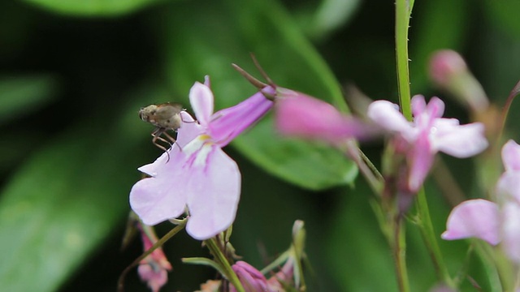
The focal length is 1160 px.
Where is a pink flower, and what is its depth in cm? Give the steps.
Position in the image: (198, 166)
Edge pixels: (156, 223), (266, 87)
Size in the image = sqrt((266 - 156)^2 + (223 - 87)^2) = 175 px
True size: about 2.3 cm
Depth = focal length * true size / size in the image = 1160 * 2.3 / 175 = 15.2 cm
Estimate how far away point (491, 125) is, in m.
0.12
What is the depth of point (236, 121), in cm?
16.3
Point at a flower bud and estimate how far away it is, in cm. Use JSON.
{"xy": [457, 79], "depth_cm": 12.9}
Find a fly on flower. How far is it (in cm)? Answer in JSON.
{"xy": [162, 121], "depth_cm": 16.2}
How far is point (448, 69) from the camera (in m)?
0.13
